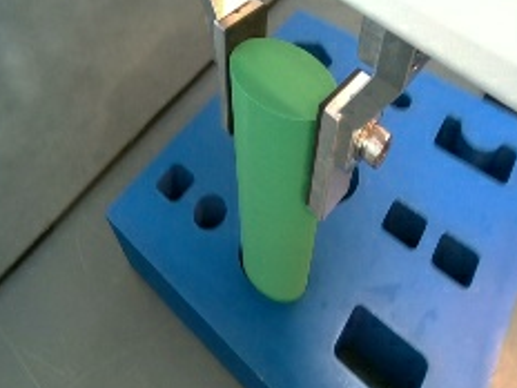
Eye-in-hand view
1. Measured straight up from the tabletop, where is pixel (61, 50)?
3 inches
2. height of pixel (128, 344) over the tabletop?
0 inches
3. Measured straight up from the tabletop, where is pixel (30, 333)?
0 inches
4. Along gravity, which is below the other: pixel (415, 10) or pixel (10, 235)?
Pixel (10, 235)
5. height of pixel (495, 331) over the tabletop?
2 inches
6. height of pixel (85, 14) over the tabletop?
3 inches
